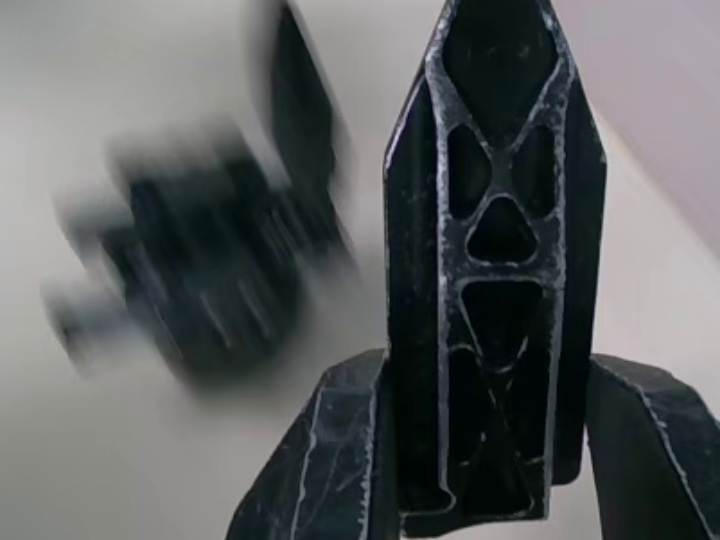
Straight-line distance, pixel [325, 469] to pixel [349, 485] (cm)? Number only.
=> 0.3
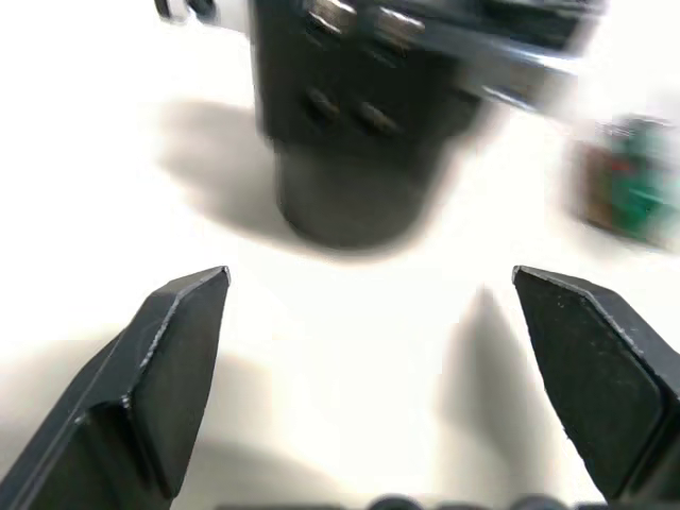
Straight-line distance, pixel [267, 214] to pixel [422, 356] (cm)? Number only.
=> 5.9
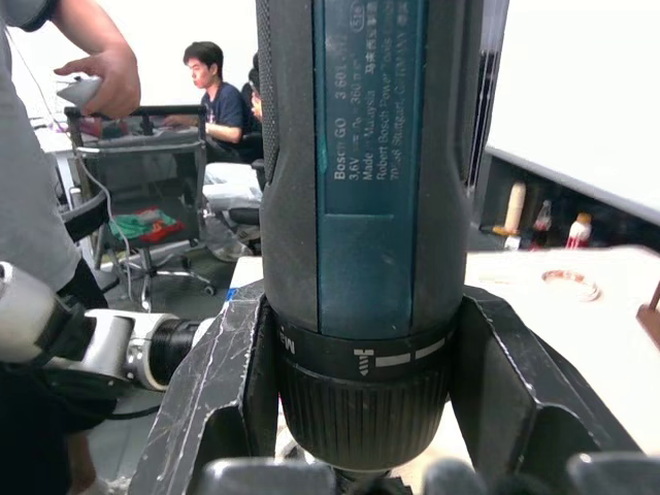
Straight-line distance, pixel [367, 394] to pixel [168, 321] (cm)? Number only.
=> 33.0
